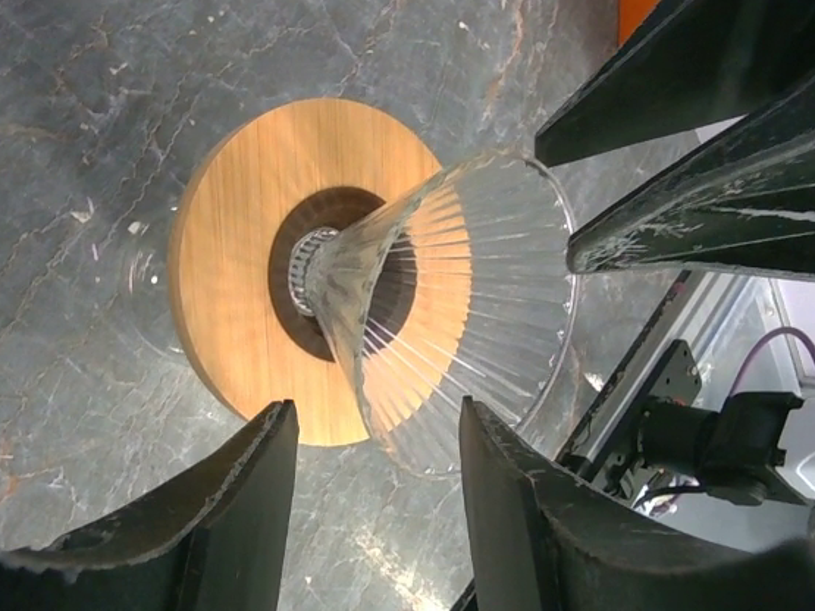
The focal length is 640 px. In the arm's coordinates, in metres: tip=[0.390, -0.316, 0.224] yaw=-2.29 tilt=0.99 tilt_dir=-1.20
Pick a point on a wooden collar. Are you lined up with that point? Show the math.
Wooden collar: at (229, 295)
Where the gripper would land, going straight down: (255, 384)
Gap right in the picture ≈ -0.009 m
Gap up in the picture ≈ 0.029 m
Picture right, in the arm's axes = (cos(yaw), sin(yaw)) = (cos(-2.29), sin(-2.29)) = (-0.659, -0.752)
Picture up, in the arm's axes = (-sin(yaw), cos(yaw)) = (0.752, -0.659)
Move = gap right · picture right + gap up · picture up = -0.009 · (-0.659, -0.752) + 0.029 · (0.752, -0.659) = (0.028, -0.012) m
Goal = tip + move = (0.390, -0.316) + (0.028, -0.012) = (0.418, -0.328) m
Distance to move = √(0.028² + (-0.012)²) = 0.030 m
Lined up (within 0.02 m)? 0.030 ≥ 0.02, so no
